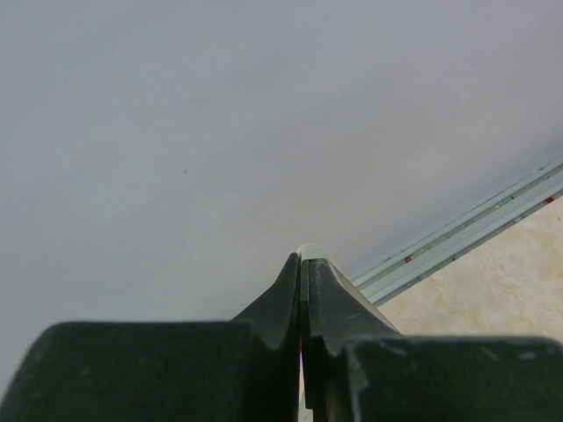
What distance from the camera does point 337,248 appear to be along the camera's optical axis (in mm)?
449

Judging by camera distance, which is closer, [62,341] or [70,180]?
[62,341]

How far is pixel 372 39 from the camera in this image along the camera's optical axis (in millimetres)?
229

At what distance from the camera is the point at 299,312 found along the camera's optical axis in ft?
0.292

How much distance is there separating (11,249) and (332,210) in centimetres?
25.2

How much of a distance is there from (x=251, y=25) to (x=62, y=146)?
113 millimetres

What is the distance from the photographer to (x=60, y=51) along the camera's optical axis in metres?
0.165

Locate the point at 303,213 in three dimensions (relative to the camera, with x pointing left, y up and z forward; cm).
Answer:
(-2.0, -0.2, 35.2)

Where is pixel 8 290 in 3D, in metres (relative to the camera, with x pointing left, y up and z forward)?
(0.181, -0.053, 0.264)

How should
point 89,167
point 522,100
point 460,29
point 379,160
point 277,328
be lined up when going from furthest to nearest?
point 522,100 > point 379,160 > point 460,29 > point 89,167 > point 277,328

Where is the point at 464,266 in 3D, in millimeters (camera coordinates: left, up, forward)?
(-240, -73, 481)

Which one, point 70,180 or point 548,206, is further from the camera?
point 548,206

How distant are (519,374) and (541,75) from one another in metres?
0.417

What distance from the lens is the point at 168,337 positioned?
0.034m

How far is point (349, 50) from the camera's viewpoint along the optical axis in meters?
0.229

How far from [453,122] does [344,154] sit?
0.395 feet

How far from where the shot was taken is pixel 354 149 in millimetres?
310

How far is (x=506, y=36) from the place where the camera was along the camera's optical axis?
11.05 inches

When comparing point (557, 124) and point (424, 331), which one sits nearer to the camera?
point (424, 331)

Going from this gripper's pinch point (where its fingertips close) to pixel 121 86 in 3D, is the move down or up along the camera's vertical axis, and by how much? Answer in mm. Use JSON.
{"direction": "up", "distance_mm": 79}

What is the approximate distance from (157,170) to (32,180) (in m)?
0.063

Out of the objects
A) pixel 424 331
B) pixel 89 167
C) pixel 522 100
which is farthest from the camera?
pixel 522 100

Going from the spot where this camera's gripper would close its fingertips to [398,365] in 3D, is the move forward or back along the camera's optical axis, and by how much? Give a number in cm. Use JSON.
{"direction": "back", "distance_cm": 11.8}

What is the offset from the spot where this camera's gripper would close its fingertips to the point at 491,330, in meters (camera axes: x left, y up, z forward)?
(-0.008, 0.009, -0.116)

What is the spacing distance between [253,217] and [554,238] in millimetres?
403

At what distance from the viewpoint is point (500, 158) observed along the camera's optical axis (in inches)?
17.99

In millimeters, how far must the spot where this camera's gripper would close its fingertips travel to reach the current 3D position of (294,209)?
194
